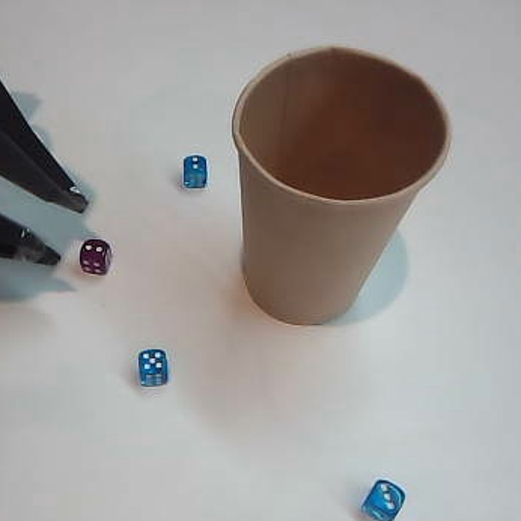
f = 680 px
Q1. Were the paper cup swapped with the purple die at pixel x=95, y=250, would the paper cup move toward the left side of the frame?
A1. yes

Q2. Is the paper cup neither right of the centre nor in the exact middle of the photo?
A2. no

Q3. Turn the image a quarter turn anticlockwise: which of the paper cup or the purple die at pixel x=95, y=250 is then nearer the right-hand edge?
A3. the purple die

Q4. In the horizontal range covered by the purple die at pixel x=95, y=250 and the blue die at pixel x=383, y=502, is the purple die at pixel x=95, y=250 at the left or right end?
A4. left

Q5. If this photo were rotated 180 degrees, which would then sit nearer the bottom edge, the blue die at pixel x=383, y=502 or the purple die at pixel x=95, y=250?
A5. the purple die

